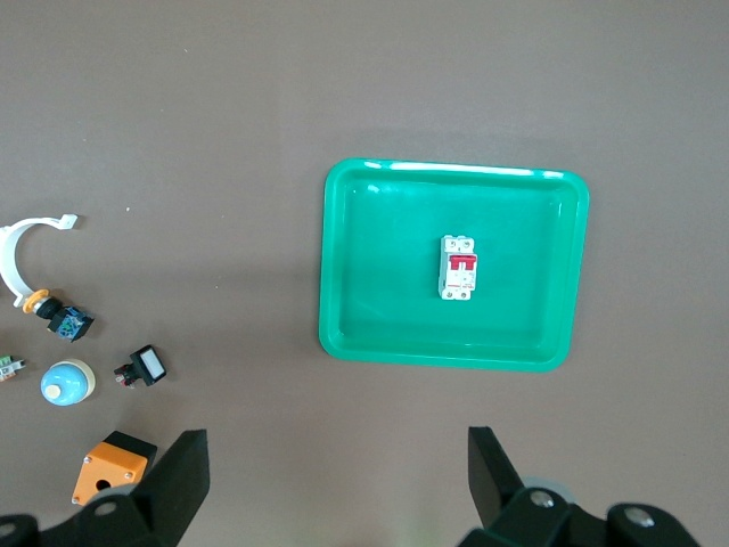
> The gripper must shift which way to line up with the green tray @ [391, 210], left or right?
right
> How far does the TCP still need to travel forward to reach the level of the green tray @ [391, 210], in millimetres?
431 mm
